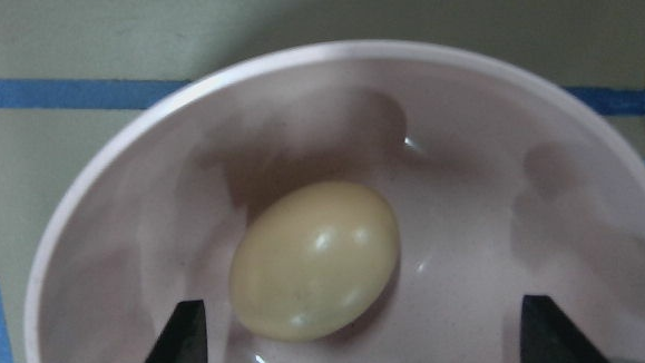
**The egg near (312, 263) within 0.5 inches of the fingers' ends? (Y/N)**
N

